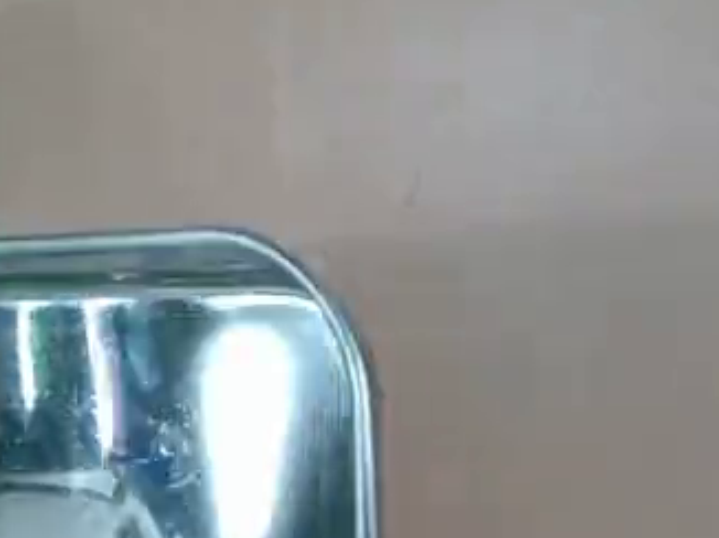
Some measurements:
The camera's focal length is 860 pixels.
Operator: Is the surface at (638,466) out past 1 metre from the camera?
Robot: Nope.
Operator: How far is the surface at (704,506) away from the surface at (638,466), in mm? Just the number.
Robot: 55
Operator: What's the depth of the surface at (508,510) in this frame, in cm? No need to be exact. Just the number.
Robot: 54
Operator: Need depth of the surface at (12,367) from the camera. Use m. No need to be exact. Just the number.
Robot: 0.22
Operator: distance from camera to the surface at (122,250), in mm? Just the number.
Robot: 179
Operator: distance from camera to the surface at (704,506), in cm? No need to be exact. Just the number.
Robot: 54
